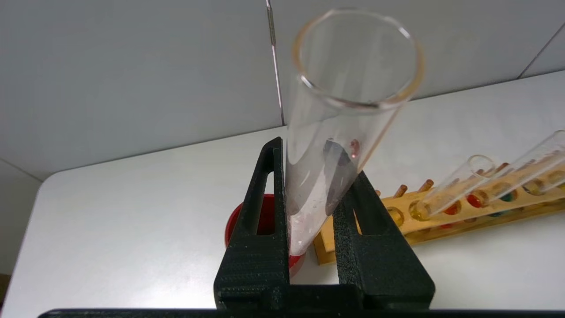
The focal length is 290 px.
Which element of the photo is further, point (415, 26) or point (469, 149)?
point (469, 149)

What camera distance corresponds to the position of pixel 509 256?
0.329 meters

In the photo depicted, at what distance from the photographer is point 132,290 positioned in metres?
0.347

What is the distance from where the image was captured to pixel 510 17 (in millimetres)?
354

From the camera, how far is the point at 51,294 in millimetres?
355

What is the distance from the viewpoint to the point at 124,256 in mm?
370

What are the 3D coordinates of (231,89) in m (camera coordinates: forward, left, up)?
(0.372, 0.063, 0.088)

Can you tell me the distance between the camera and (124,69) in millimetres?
319

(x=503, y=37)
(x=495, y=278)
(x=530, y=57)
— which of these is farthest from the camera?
(x=530, y=57)

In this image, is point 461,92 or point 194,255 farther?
point 461,92

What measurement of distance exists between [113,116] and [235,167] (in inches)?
6.91

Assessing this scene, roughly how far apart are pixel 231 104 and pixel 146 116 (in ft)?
0.377

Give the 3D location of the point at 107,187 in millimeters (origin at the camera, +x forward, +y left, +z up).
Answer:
(427, 261, -46)

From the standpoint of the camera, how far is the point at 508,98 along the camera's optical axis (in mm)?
441

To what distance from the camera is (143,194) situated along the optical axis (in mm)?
415

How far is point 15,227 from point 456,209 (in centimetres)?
74.4

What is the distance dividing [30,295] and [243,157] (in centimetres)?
32.3
